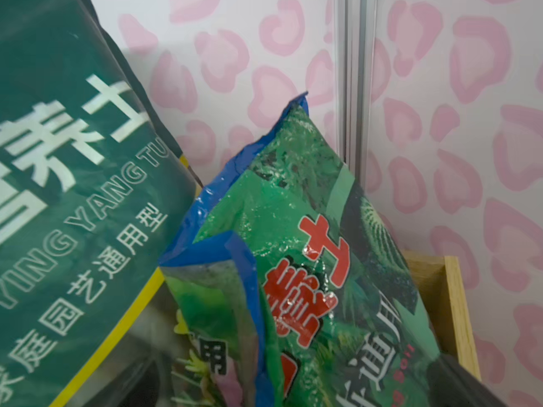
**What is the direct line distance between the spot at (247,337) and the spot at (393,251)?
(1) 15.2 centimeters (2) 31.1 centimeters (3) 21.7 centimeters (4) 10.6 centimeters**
4

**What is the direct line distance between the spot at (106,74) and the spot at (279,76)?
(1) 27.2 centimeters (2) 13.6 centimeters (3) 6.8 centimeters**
1

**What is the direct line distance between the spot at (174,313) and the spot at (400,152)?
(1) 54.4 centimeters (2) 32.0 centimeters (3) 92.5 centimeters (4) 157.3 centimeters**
2

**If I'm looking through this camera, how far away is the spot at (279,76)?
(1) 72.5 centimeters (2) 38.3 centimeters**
2

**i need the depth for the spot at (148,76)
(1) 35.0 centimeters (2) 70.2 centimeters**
1

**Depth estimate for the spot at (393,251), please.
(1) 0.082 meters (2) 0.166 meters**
2

